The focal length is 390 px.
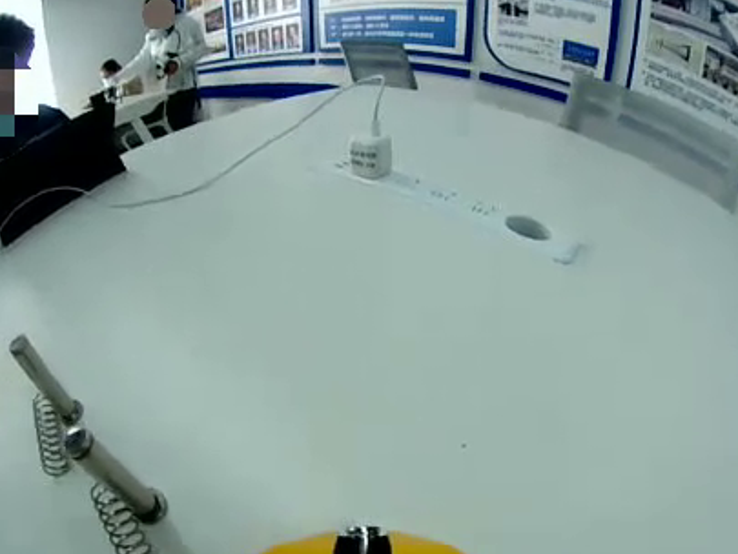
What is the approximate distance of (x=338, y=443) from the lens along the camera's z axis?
15.3 centimetres

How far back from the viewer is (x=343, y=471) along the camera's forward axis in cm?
14.2

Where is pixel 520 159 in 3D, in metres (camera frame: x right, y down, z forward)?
(0.205, -0.169, 0.487)

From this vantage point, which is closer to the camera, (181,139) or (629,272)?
(629,272)

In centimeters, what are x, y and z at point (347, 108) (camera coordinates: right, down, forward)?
(-4.1, -33.6, 70.9)

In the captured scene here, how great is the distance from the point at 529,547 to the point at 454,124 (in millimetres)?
636

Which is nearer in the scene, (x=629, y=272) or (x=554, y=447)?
(x=554, y=447)

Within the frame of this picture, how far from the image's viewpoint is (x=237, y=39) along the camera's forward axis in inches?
113.92

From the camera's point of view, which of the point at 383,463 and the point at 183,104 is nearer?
the point at 383,463

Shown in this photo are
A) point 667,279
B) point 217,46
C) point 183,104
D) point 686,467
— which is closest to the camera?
point 686,467

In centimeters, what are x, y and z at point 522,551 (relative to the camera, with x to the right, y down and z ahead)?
(6.1, 10.2, 11.1)

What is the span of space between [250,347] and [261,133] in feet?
1.53

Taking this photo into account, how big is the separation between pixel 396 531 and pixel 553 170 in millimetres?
485

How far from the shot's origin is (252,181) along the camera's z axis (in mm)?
396

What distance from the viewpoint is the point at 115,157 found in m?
0.49

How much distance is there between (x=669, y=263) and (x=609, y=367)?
203mm

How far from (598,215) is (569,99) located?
1.764 feet

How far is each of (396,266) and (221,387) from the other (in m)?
0.14

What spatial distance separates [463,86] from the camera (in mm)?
1942

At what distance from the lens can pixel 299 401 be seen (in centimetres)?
17.0

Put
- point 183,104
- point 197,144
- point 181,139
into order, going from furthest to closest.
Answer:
point 183,104
point 181,139
point 197,144

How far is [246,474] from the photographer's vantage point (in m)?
0.14

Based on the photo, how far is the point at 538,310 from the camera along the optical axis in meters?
0.23
